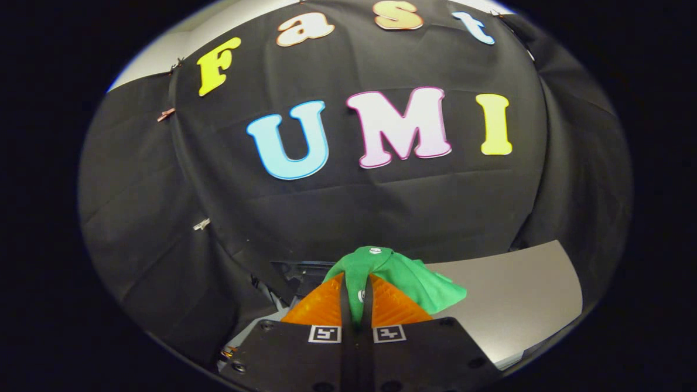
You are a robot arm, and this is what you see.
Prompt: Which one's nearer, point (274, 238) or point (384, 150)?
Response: Point (384, 150).

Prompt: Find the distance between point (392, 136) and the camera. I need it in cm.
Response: 62.0 centimeters.

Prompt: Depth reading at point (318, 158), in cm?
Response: 68.2 centimeters.

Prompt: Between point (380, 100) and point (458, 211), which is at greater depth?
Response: Point (458, 211).

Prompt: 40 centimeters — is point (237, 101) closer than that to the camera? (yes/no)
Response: No.

